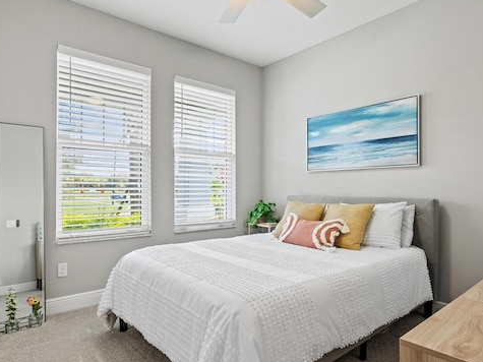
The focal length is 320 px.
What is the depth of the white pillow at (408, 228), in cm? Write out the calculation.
Endpoints: (409, 204), (406, 247)
Real size ≈ 37.0 cm
Size in pixels = √((409 − 406)² + (247 − 204)²) = 43 px
Distance from the camera = focal length × real size ÷ size in pixels = 320 × 37.0 ÷ 43 = 275.3 cm
